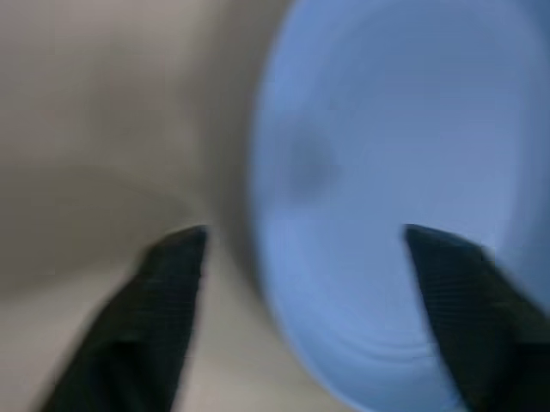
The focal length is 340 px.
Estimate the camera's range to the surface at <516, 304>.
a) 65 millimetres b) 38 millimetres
a)
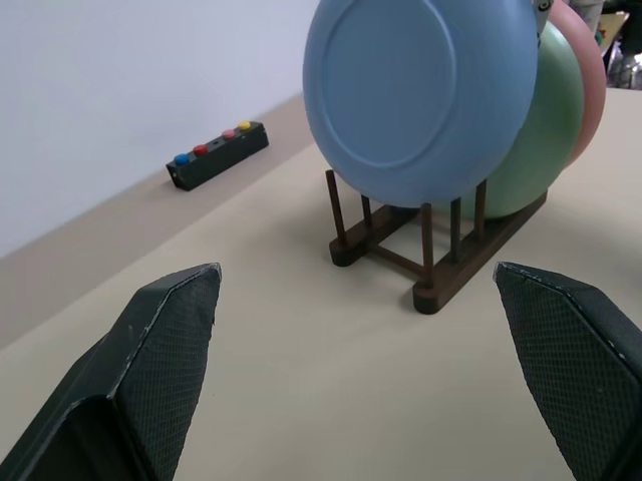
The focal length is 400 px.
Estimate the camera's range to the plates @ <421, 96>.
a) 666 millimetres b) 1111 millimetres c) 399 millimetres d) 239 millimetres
d)
